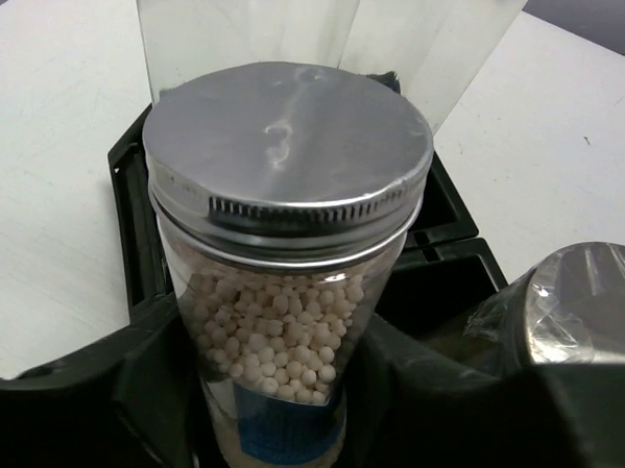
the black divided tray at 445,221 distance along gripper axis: 7.0 cm
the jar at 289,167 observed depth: 7.5 cm
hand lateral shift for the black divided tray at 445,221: 9.1 cm right
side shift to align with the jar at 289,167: 0.7 cm right
